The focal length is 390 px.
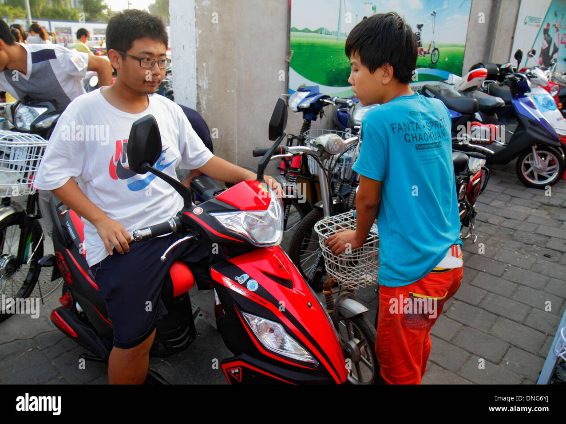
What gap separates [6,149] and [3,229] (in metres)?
0.62

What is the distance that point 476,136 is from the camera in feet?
17.2

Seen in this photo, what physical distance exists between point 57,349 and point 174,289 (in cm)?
130

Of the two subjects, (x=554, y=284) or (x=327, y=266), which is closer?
(x=327, y=266)

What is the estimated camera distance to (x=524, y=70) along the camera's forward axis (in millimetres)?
7094

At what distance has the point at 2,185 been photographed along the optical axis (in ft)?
7.53

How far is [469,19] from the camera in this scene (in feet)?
26.0

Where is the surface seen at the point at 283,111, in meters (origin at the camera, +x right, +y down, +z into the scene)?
(0.00, -0.48, 1.85)

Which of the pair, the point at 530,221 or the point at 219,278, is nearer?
the point at 219,278

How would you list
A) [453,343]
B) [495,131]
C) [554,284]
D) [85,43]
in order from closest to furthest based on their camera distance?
1. [453,343]
2. [554,284]
3. [495,131]
4. [85,43]

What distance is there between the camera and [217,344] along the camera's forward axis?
2.64 metres

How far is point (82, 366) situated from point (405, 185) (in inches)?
87.1

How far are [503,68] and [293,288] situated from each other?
682cm

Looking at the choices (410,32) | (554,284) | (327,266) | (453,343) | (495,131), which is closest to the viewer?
(410,32)

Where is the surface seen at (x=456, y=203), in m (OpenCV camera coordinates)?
(0.78, -0.04, 1.76)

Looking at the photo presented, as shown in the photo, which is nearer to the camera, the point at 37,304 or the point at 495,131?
the point at 37,304

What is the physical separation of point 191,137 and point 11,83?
1.69 m

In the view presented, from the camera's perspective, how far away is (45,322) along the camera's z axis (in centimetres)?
284

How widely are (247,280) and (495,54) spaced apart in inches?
386

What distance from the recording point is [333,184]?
344 cm

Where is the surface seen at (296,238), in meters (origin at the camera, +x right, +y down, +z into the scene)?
(0.11, 0.22, 3.21)

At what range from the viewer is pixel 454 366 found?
2.54 m
